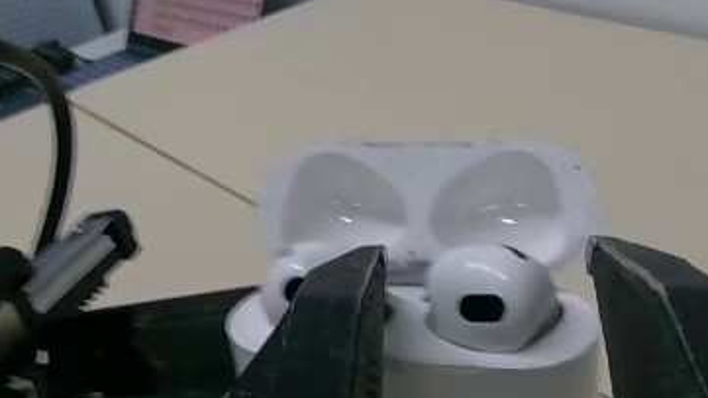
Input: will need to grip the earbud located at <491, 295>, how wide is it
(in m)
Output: 0.017 meters
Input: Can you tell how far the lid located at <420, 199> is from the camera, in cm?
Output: 11.1 centimeters
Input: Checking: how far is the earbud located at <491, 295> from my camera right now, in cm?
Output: 10.0 centimeters
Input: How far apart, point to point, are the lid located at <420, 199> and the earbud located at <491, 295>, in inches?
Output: 0.8 inches
